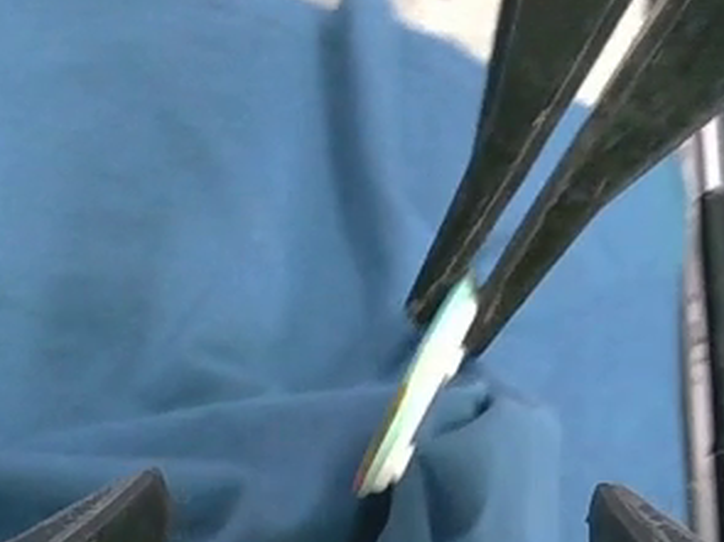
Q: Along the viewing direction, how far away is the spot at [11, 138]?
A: approximately 11.7 inches
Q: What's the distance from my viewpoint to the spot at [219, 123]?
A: approximately 13.0 inches
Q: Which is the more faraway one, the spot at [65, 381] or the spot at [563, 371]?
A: the spot at [563, 371]
